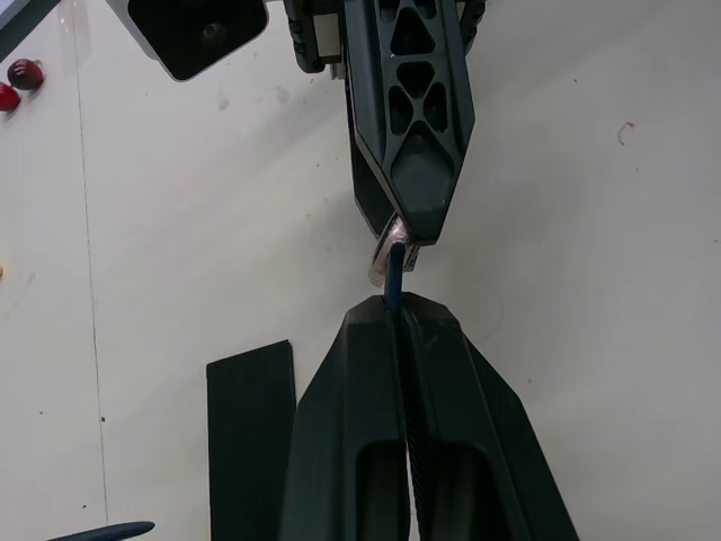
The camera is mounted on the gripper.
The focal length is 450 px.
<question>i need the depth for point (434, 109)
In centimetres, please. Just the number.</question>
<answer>9.8</answer>
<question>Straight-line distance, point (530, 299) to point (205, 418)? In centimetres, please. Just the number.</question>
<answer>18.5</answer>
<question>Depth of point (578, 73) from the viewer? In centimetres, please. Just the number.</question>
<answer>20.6</answer>
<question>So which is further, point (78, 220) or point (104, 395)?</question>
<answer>point (78, 220)</answer>
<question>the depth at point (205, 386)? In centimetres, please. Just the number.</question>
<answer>25.6</answer>
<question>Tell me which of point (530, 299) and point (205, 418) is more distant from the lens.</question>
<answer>point (205, 418)</answer>
